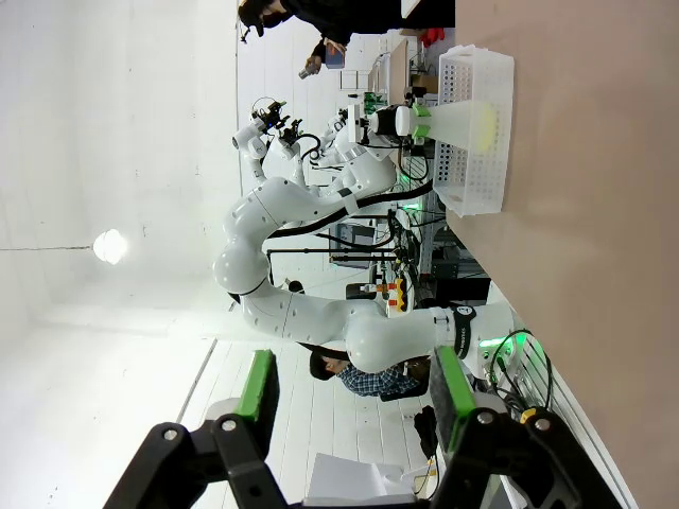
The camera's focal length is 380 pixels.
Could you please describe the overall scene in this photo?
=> The photo, which appears turned on its side, shows a white robot arm reaching over a tan tabletop towards a basket. Behind it are more robotic equipment, cables and a couple of people in a bright room with white walls. The dark jaws of a gripper with green pads are visible at the edge of the view.
Depth reading at the basket located at (476, 179)? No need to be exact. Use a full sentence.
=> The basket located at (476, 179) appears at a camera distance of 2 feet.
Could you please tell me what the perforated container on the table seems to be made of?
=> Plastic
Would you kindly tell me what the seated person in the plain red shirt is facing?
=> The seated person is actually wearing a dark blue checked shirt, not a plain red one.
